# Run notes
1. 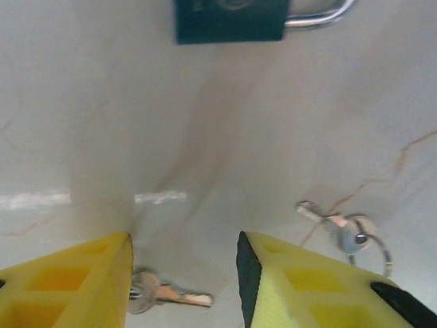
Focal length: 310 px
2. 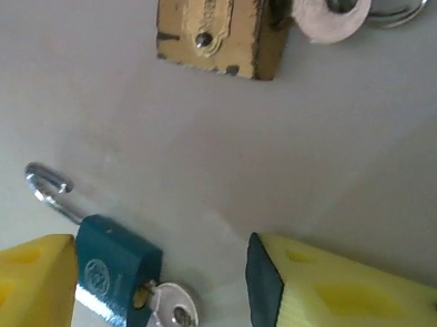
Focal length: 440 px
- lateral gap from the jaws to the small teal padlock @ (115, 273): left 0.5 inches
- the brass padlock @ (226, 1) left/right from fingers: right 0.5 inches
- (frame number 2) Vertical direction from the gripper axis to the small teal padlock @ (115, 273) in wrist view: down
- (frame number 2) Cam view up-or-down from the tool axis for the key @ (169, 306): down
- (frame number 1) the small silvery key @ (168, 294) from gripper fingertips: 1.1 inches
